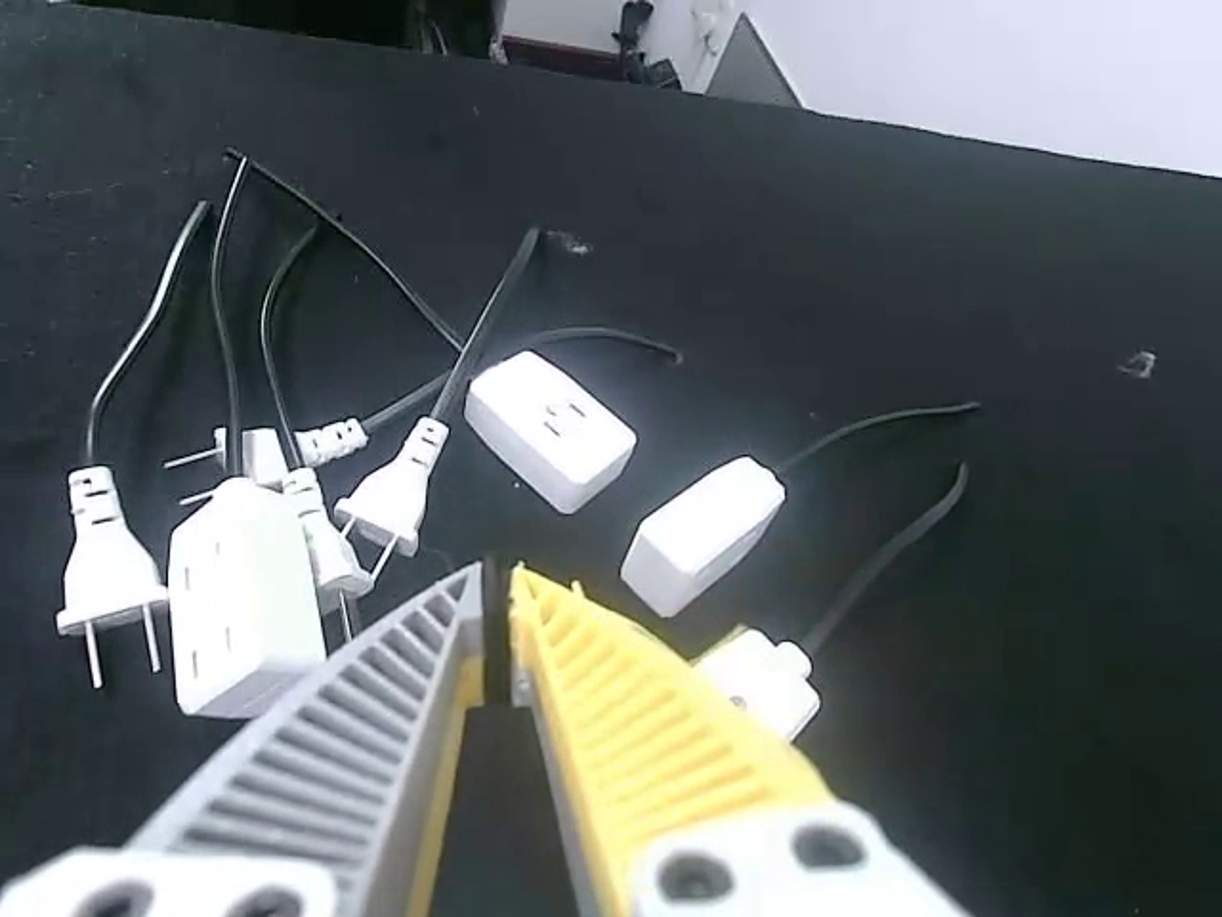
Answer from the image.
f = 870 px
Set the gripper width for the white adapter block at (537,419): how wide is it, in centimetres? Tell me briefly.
The real width of the white adapter block at (537,419) is roughly 3.3 cm.
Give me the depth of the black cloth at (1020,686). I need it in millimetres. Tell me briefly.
From the lens, the black cloth at (1020,686) is about 270 mm away.
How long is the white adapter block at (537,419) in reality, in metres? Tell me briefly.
In real life, the white adapter block at (537,419) is about 0.050 m long.
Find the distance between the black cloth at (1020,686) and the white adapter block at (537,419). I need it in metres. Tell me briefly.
From the black cloth at (1020,686) to the white adapter block at (537,419) it is 0.170 m.
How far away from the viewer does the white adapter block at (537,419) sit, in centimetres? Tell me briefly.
The white adapter block at (537,419) sits 25.8 cm from the camera.
